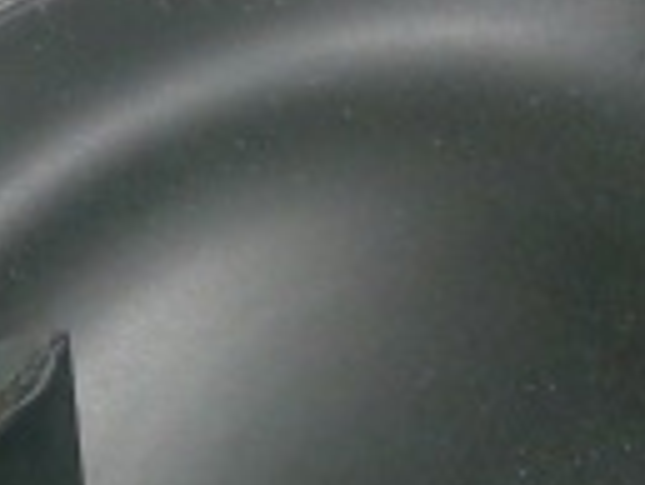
Along the viewing direction, how far away is the spot at x=387, y=447?
[A] 12.4 inches
[B] 5.9 inches
=> B
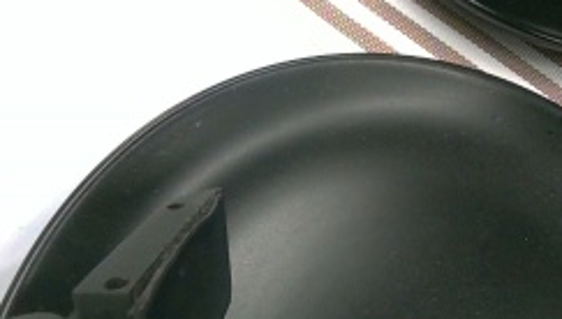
Along the viewing direction, how far away is the spot at x=237, y=172?
[A] 6.5 inches
[B] 10.4 inches
[C] 4.1 inches
=> A
